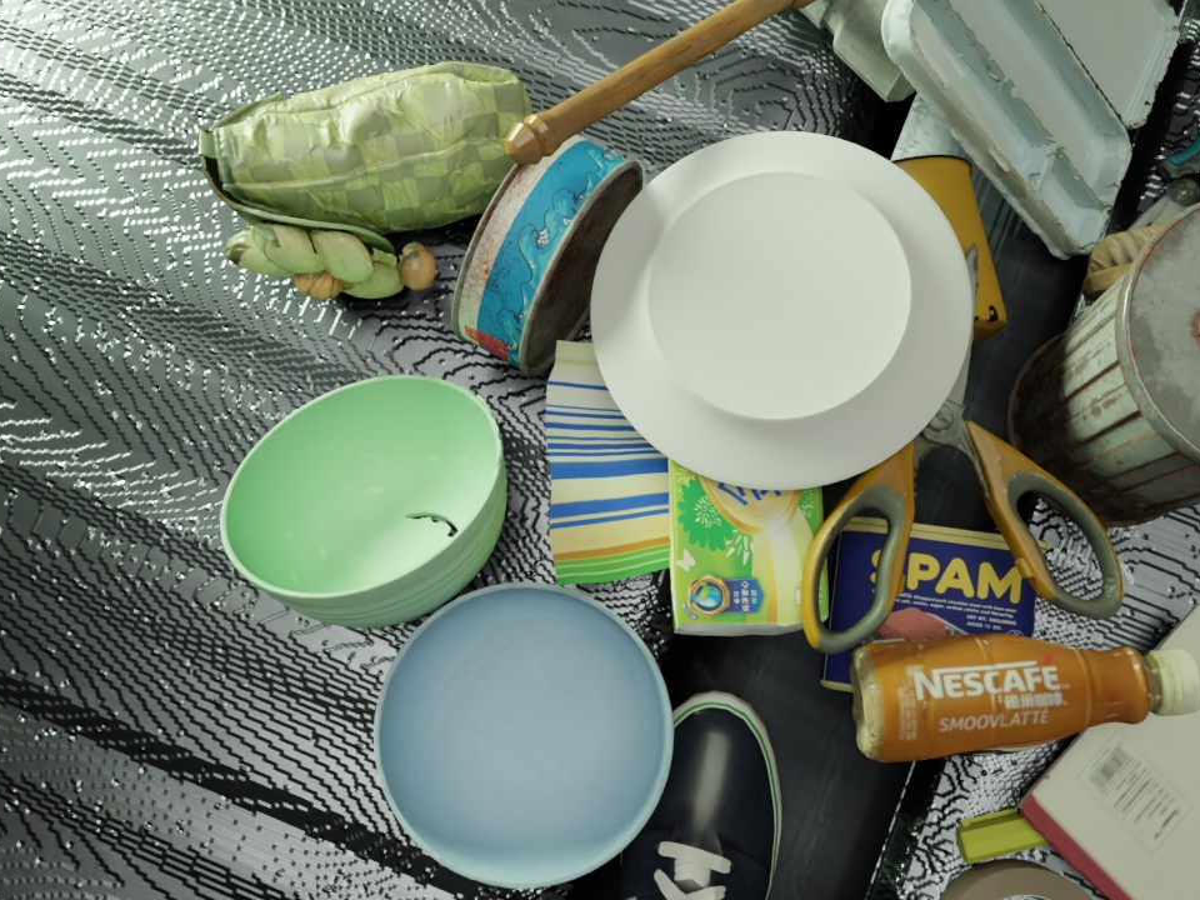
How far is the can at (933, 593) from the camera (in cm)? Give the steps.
Opposite edges: (829, 600), (1036, 600)
Real span ≈ 11.3 cm
Span in the image = 1036 - 829 = 207 px
Focal length ≈ 1150 px
Depth = focal length · real span / span in the image = 1150 · 11.3 / 207 = 62.8 cm
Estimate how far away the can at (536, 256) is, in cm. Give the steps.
Opposite edges: (586, 138), (493, 356)
Real span ≈ 12.9 cm
Span in the image = √((586 - 493)² + (356 - 138)²) = 237 px
Depth = focal length · real span / span in the image = 1150 · 12.9 / 237 = 62.6 cm
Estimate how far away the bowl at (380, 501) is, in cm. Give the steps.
Opposite edges: (222, 502), (507, 501)
Real span ≈ 15.3 cm
Span in the image = √((507 - 222)² + (502 - 501)²) = 285 px
Depth = focal length · real span / span in the image = 1150 · 15.3 / 285 = 61.7 cm
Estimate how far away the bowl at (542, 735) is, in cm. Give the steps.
Opposite edges: (522, 582), (522, 888)
Real span ≈ 16.2 cm
Span in the image = 888 - 582 = 306 px
Depth = focal length · real span / span in the image = 1150 · 16.2 / 306 = 60.9 cm
